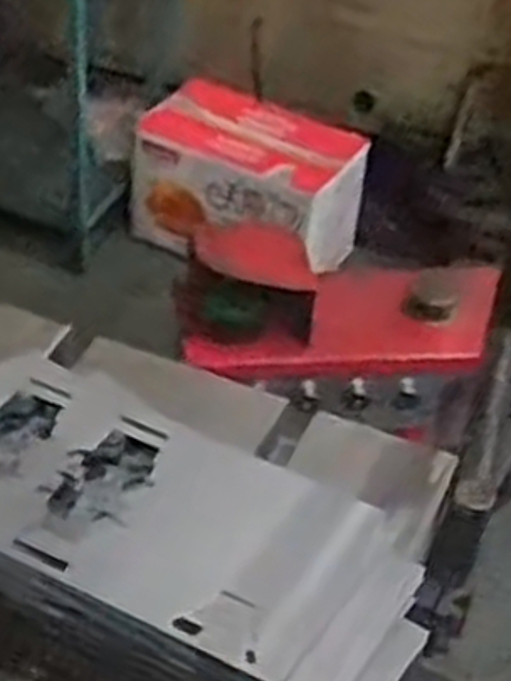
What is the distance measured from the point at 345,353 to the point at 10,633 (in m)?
0.67

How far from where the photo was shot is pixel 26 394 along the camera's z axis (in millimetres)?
751

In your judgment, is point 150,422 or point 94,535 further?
point 150,422

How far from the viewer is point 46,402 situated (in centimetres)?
73.9

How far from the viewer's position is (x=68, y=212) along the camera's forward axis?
275.7cm

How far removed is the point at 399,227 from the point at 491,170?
24.9 cm

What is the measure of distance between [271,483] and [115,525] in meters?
0.10

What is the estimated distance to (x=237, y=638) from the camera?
609 millimetres

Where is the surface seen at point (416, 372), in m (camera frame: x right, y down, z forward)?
(0.176, 0.037, 1.332)

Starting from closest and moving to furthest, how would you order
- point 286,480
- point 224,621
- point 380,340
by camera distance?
1. point 224,621
2. point 286,480
3. point 380,340

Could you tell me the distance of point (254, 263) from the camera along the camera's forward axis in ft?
4.16

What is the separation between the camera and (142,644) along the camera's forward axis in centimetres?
62.6

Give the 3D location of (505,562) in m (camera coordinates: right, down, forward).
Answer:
(0.395, 0.351, 1.871)

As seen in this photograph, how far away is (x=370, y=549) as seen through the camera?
67.1cm

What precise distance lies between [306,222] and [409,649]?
218.1 centimetres

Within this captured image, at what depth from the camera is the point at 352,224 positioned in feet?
9.48

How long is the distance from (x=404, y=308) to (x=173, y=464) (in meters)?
0.69

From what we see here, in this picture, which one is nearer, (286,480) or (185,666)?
(185,666)

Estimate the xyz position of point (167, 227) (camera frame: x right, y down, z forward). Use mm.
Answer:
(-204, -251, 2787)

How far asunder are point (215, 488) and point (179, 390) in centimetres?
22.3

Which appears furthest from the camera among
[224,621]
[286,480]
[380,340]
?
[380,340]

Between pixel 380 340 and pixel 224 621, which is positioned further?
pixel 380 340

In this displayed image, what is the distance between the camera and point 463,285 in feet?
4.73
